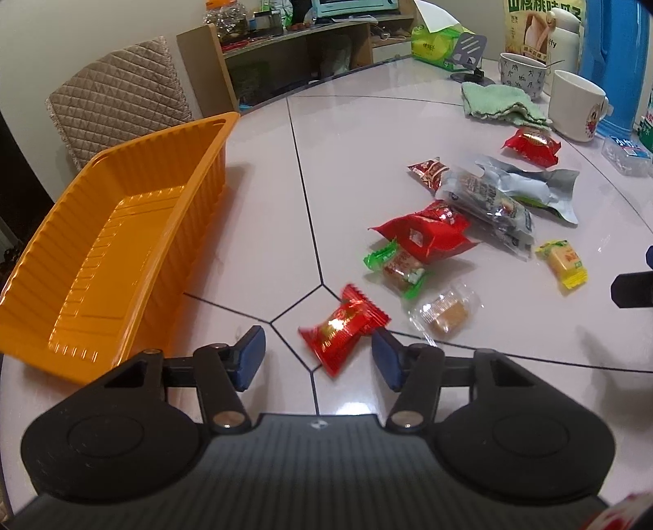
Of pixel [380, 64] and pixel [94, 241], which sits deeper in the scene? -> pixel [380, 64]
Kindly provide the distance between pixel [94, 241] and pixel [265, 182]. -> 0.212 m
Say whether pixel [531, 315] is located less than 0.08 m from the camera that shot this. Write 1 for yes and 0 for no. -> 0
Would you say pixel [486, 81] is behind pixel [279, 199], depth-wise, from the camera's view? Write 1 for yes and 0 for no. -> 1
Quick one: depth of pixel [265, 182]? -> 0.298 m
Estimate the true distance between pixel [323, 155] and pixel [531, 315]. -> 0.251 m
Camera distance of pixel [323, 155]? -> 0.314 m
